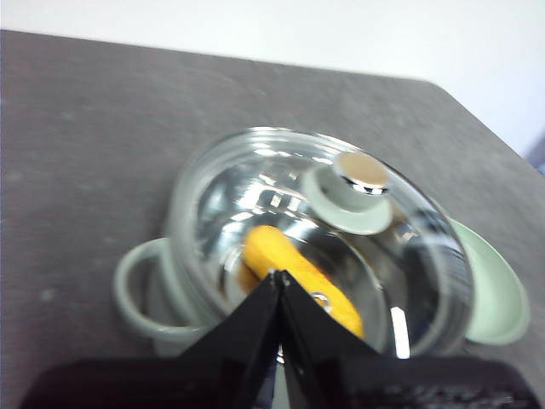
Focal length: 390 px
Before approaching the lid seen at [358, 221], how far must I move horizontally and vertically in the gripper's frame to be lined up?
right 5.5cm; down 3.2cm

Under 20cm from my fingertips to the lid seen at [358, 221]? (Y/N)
Y

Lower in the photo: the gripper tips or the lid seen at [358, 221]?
the gripper tips

